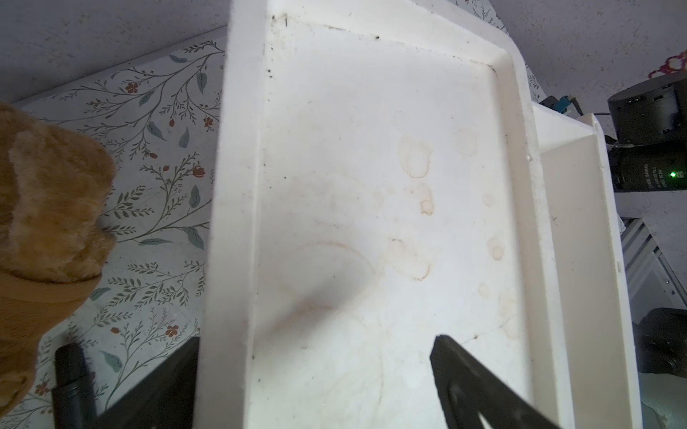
Q: From the tips of the fingers, how far is it to the brown plush bear? Use meters.
A: ~0.270 metres
